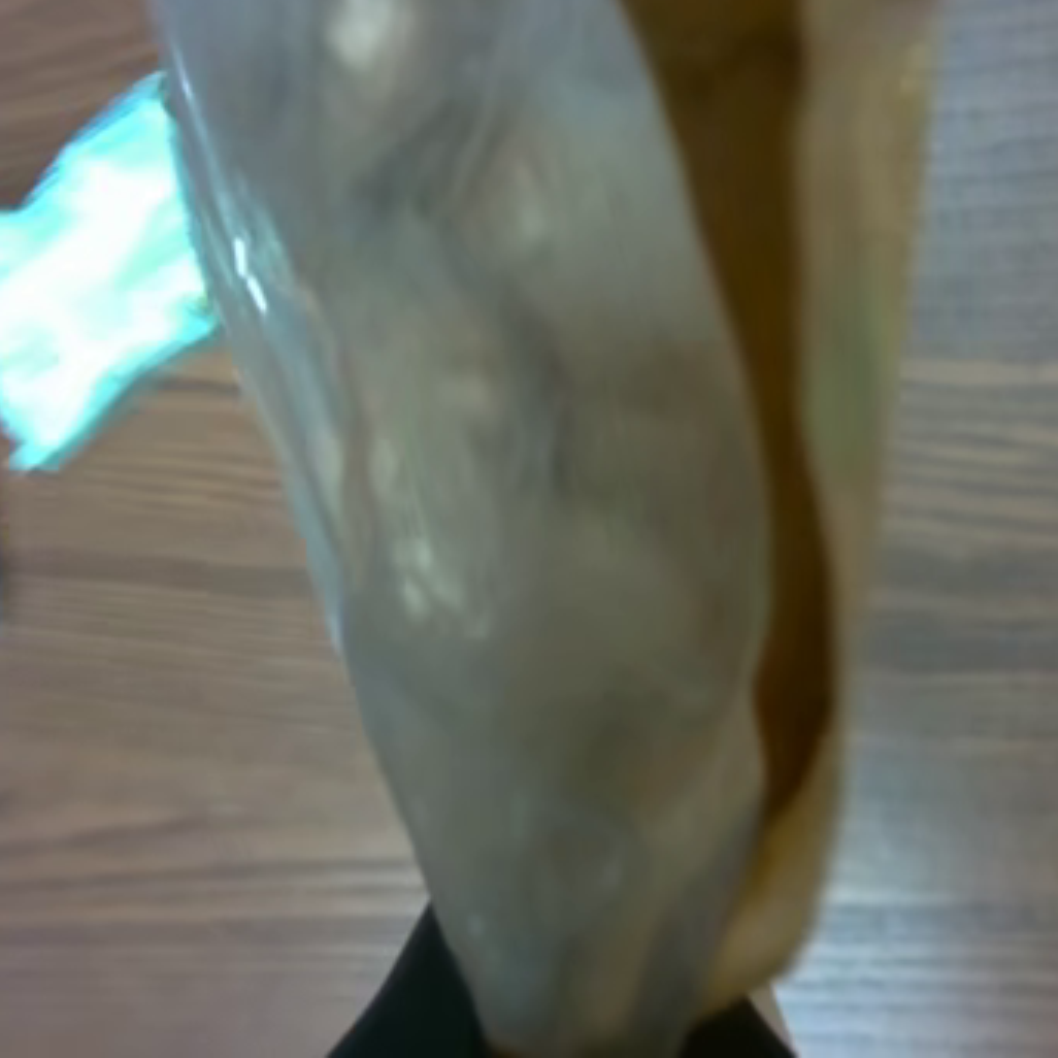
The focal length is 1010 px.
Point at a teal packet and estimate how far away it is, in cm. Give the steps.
Position in the image: (63, 283)
Endpoints: (33, 191), (153, 372)
Apparent size = √((153 − 33)² + (372 − 191)²) = 217 px
Physical size ≈ 6.1 cm
Distance from the camera = focal length × physical size / apparent size = 1010 × 6.1 / 217 = 28.4 cm
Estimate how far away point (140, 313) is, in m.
0.29
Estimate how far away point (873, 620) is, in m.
0.30
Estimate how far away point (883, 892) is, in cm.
31.0
